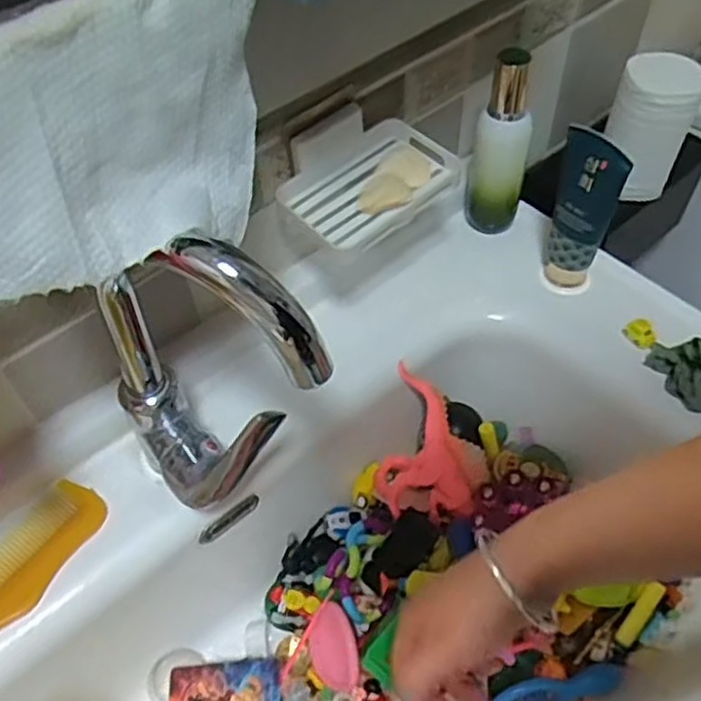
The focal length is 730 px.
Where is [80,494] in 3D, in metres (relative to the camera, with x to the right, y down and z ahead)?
(-0.199, 0.106, 0.535)

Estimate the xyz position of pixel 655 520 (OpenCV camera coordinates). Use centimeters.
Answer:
(15.2, 8.5, 36.2)

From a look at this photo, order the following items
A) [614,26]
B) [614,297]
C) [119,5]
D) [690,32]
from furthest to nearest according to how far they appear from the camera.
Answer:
[690,32] > [614,26] > [614,297] > [119,5]

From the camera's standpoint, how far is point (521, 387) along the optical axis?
2.067 feet

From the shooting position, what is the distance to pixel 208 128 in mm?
346

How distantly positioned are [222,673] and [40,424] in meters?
0.235

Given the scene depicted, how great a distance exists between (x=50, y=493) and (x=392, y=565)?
0.867ft

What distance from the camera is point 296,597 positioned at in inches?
23.52

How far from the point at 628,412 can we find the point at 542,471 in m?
0.084

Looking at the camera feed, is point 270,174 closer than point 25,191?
No

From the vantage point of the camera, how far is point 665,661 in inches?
20.78

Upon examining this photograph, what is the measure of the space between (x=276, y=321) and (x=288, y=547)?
1.086ft

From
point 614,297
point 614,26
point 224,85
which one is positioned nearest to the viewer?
point 224,85

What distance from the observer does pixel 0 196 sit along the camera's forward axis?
0.286 meters

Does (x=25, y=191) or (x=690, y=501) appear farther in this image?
(x=690, y=501)

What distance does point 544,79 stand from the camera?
28.83 inches

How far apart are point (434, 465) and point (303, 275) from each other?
7.70 inches

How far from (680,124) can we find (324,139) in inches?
14.65

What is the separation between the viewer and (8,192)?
11.31 inches

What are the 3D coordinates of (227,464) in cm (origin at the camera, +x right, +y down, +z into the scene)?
(-7.7, 7.2, 45.8)

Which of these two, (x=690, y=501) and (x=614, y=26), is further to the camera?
(x=614, y=26)

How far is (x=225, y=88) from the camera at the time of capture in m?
0.340

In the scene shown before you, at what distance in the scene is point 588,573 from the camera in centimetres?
37.7
